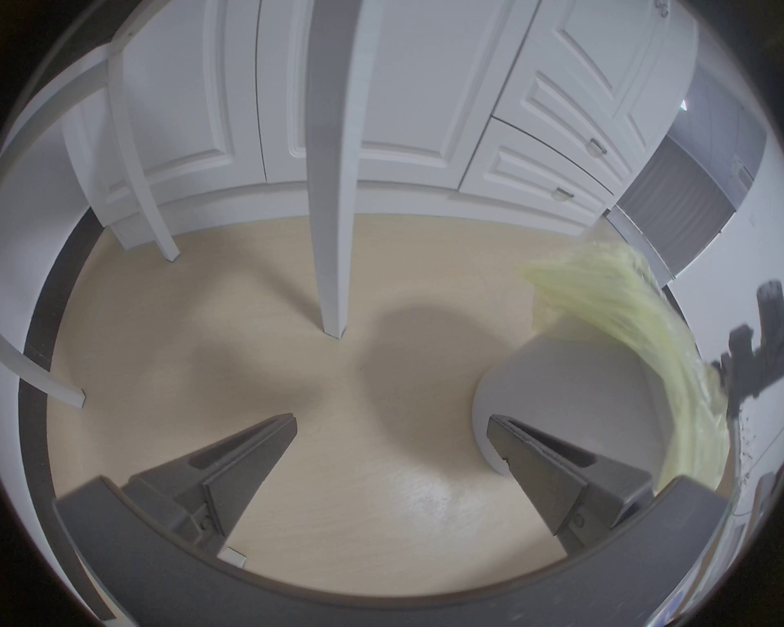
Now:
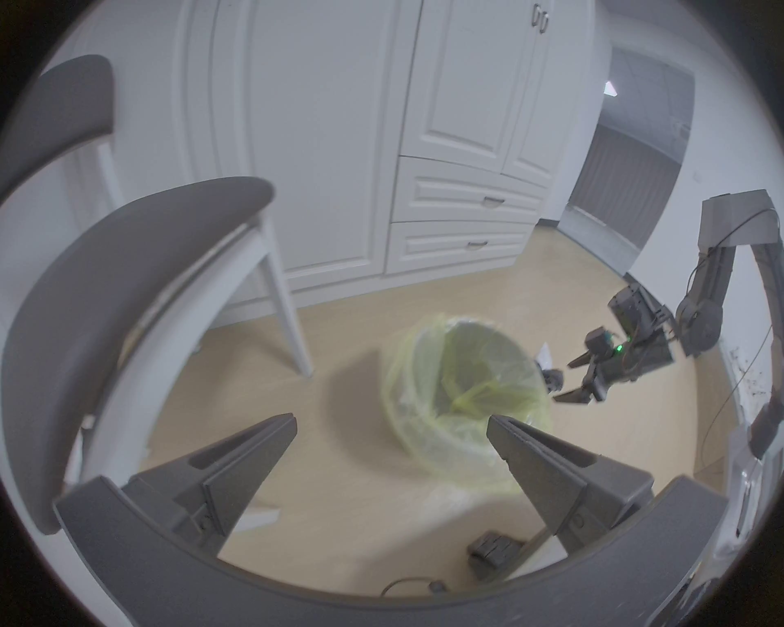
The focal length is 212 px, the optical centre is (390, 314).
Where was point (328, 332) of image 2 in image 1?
[368, 252]
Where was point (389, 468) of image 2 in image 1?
[455, 487]
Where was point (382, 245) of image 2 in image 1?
[470, 145]
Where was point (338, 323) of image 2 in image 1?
[384, 243]
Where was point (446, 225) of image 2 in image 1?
[546, 152]
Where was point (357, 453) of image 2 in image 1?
[407, 462]
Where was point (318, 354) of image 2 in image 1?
[351, 283]
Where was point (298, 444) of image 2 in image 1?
[302, 437]
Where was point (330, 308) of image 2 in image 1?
[373, 223]
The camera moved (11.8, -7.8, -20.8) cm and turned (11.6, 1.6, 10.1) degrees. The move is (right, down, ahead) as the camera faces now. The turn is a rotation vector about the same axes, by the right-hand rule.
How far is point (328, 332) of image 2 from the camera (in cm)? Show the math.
Same point in image 1: (368, 252)
Lens distortion: small
Corrected for the turn = (368, 252) rotated by (-11.6, -1.6, -10.1) degrees = (356, 301)
Disparity in y = 301 - 332 = -31 px
Pixels from centre = 301 - 314 = -13 px
Depth = (focal length * move down - pixels from centre * move ahead) / disparity = (212 * (-7.8) - (-13) * (-20.8)) / (-31) = (-1653.6 - 270.4) / (-31) = -1924 / (-31) = 62.1 cm
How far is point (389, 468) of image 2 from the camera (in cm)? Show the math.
Same point in image 1: (455, 487)
Lens distortion: too large to triangulate
Depth by eye ≈ 37.8 cm
